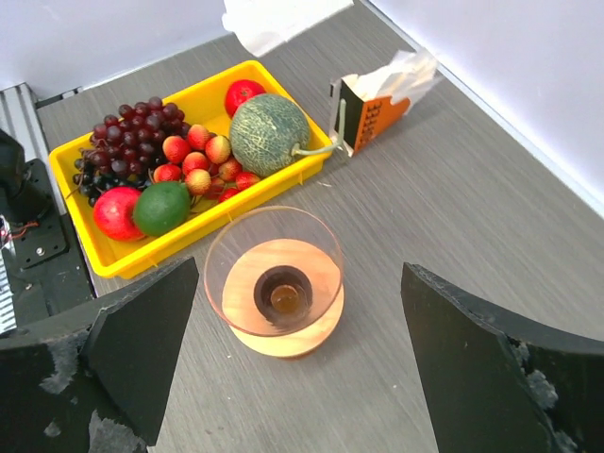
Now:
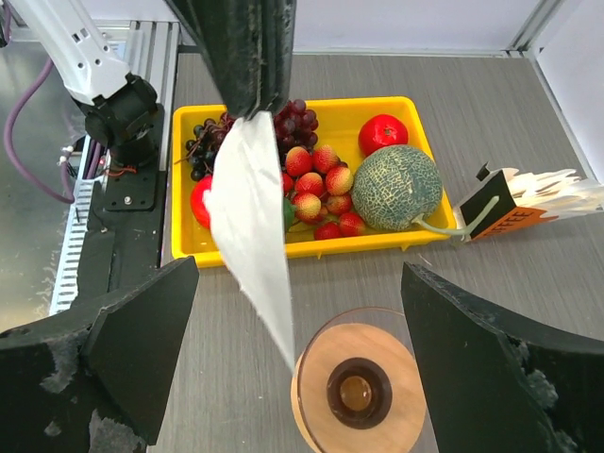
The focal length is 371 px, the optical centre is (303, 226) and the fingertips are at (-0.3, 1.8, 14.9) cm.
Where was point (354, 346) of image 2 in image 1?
[265, 261]
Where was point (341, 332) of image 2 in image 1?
[250, 256]
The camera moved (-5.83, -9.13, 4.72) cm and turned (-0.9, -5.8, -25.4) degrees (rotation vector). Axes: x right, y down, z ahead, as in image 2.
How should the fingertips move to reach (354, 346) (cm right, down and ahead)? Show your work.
Match in image 1: (265, 261)
Lens distortion: small
Without the rotation = (265, 261) rotated by (0.9, 5.8, 25.4) degrees = (292, 244)
Disparity in y = 244 - 346 = -102 px
Pixels from centre = 244 - 226 = 18 px
Depth = (focal length * move down - pixels from centre * move ahead) / disparity = (371 * (-9.13) - 18 * 4.72) / (-102) = (-3387.23 - 84.96) / (-102) = -3472.19 / (-102) = 34.0 cm
Right of the camera: about 4.7 cm
Down from the camera: about 11.2 cm
Offset = (right, down, depth) - fingertips = (4.7, 11.2, 34.0) - (-0.3, 1.8, 14.9) = (5.0, 9.4, 19.1) cm
Would the fingertips close on that exact spot? no
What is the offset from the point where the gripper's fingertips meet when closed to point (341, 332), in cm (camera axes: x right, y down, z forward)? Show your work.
Match in image 1: (250, 256)
Lens distortion: small
Without the rotation = (250, 256) rotated by (0.9, 5.8, 25.4) degrees = (280, 233)
Disparity in y = 233 - 332 = -99 px
Pixels from centre = 233 - 226 = 7 px
Depth = (focal length * move down - pixels from centre * move ahead) / disparity = (371 * (-9.13) - 7 * 4.72) / (-99) = (-3387.23 - 33.04) / (-99) = -3420.27 / (-99) = 34.5 cm
Right of the camera = (x - centre x) * depth / focal length = (341 - 303) * 34.5 / 371 = 3.5 cm
Down from the camera = (y - centre y) * depth / focal length = (332 - 226) * 34.5 / 371 = 9.9 cm
Offset = (right, down, depth) - fingertips = (3.5, 9.9, 34.5) - (-0.3, 1.8, 14.9) = (3.8, 8.1, 19.6) cm
Would the fingertips close on that exact spot? no
